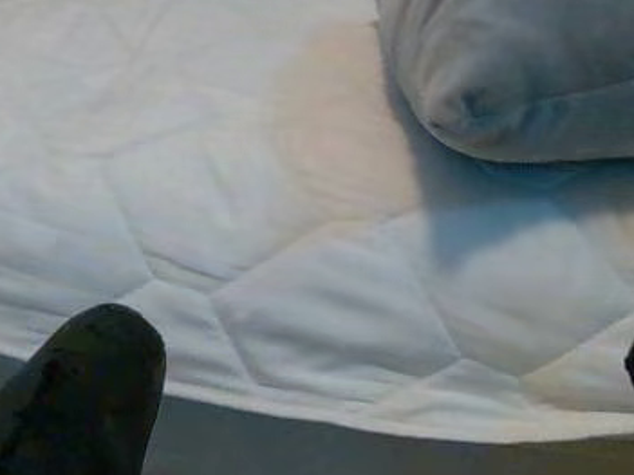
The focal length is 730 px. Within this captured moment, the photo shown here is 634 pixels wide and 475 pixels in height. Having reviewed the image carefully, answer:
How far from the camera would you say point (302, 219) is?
43.3cm

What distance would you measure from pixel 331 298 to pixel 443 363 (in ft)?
0.23

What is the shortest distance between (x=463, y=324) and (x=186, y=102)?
0.822ft

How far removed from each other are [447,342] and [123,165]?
0.757ft

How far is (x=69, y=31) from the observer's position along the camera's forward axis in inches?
23.57

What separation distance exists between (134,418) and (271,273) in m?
0.33

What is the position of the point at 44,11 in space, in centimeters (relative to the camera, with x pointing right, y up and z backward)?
(-22.5, 18.5, -62.4)

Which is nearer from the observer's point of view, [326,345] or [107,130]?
[326,345]

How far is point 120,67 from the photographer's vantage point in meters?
0.55

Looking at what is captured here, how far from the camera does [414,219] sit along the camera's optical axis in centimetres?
42.5

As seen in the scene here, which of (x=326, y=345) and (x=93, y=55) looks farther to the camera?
(x=93, y=55)

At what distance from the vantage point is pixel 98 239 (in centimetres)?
44.0

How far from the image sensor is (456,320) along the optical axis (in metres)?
0.40

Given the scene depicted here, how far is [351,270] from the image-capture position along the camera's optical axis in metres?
0.41

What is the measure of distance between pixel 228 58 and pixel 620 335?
1.124 feet

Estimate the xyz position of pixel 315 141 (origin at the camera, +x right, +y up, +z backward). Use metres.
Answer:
(-0.001, 0.061, -0.476)

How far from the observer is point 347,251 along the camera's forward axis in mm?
418

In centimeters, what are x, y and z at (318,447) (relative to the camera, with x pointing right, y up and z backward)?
(0.1, -13.1, -45.0)

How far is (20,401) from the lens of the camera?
0.239ft

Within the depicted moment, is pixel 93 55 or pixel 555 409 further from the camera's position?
pixel 93 55

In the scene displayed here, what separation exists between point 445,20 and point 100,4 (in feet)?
1.22
